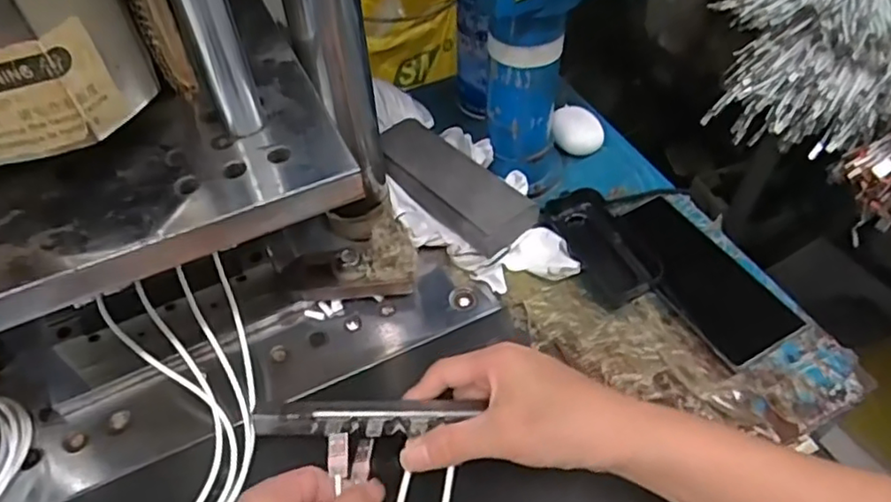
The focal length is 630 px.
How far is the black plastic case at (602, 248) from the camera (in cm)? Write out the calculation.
Endpoints: (568, 194), (637, 297)
Actual size ≈ 10.4 cm
Apparent size = sqrt((637 - 568)^2 + (297 - 194)^2) = 124 px
Distance = focal length * actual size / apparent size = 630 * 10.4 / 124 = 52.8 cm
